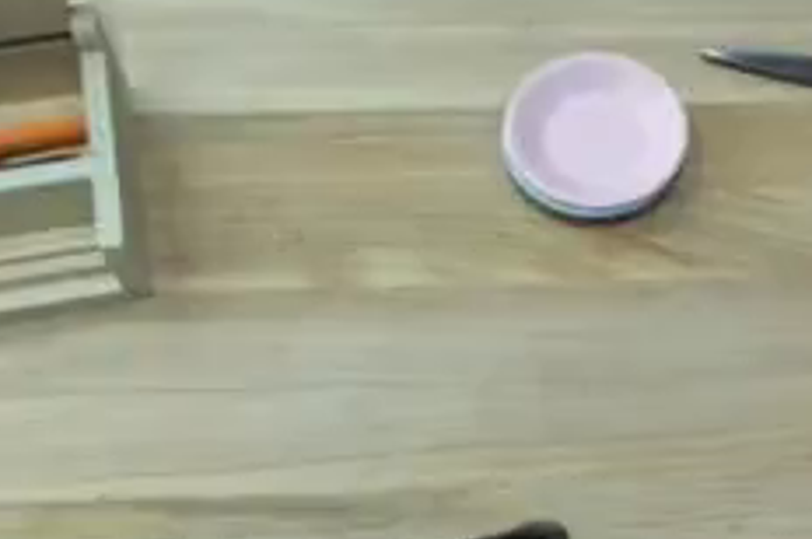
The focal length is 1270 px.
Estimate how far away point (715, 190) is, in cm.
56.5
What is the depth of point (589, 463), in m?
0.513
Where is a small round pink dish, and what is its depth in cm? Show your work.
Pixel: (593, 117)
Opposite edges: (502, 136), (687, 136)
Size in the image = 687 - 502 = 185 px
Real size: about 8.1 cm
Distance = focal length * real size / size in the image = 1270 * 8.1 / 185 = 55.6 cm
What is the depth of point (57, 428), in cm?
51.2
